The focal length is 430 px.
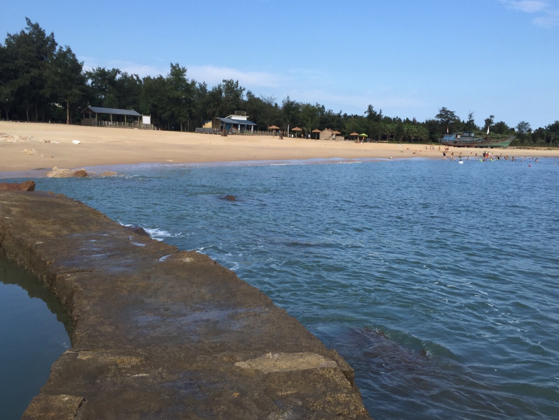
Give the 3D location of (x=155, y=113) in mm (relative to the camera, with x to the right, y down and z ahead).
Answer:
(-20506, -15913, 70828)

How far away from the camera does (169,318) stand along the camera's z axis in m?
4.45

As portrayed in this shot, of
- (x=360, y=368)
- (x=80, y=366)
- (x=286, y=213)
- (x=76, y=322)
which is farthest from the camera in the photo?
(x=286, y=213)

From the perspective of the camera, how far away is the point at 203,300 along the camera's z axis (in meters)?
4.94

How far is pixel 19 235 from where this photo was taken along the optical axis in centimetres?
743

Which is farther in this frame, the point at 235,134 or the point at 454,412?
the point at 235,134

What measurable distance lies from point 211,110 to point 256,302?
75.3 m

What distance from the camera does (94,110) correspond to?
5888 cm

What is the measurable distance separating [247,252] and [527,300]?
19.7ft

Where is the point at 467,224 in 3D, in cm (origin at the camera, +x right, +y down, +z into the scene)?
(688, 52, 1592)

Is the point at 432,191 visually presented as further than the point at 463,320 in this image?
Yes

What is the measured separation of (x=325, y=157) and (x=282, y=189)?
26494 mm

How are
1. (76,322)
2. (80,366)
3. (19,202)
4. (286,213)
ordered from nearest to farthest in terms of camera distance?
(80,366), (76,322), (19,202), (286,213)

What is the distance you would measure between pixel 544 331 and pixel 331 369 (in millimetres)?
5360

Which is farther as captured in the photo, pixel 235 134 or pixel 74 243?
pixel 235 134

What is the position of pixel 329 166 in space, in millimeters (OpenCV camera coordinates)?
(4576, -4009, 39642)

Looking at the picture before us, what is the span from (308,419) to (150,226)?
10.4 metres

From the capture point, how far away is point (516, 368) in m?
5.93

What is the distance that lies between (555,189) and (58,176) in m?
31.9

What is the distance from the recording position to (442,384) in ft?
17.6

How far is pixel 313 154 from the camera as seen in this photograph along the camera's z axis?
160 feet

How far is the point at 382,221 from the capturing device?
1575cm

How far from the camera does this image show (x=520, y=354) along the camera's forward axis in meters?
6.32
